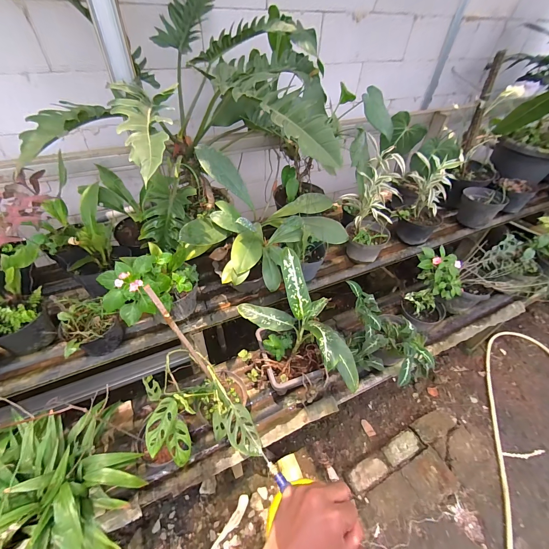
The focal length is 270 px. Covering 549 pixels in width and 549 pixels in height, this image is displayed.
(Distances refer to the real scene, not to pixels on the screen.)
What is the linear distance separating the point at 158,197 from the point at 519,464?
2.071 m

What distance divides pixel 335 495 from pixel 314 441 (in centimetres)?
130.9

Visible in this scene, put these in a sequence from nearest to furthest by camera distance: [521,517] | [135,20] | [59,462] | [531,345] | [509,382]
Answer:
1. [59,462]
2. [135,20]
3. [521,517]
4. [509,382]
5. [531,345]

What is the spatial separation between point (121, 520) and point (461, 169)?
2.078m

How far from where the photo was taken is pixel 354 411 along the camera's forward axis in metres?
1.511

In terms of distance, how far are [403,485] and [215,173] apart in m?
1.598

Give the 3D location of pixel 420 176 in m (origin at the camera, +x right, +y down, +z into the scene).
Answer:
(0.626, -0.422, 1.164)

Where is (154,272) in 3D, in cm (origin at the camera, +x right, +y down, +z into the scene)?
(-34.2, -0.4, 76.8)

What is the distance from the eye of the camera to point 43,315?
833 millimetres

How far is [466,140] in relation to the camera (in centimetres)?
138.0

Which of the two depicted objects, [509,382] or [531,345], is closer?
[509,382]

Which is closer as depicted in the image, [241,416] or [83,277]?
[241,416]

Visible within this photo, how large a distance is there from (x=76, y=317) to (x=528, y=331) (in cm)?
281.9

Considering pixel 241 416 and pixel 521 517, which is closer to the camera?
pixel 241 416

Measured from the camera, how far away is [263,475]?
4.187 ft

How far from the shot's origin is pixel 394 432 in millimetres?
1472

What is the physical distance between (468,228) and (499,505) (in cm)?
130.7

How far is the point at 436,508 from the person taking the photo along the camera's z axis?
1.213 meters

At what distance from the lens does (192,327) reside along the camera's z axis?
3.021ft

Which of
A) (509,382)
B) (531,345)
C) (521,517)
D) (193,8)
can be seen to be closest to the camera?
(193,8)

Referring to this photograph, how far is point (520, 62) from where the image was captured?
181.5 centimetres

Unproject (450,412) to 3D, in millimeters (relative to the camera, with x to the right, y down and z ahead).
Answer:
(989, 775, 1522)

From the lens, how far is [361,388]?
3.615 feet
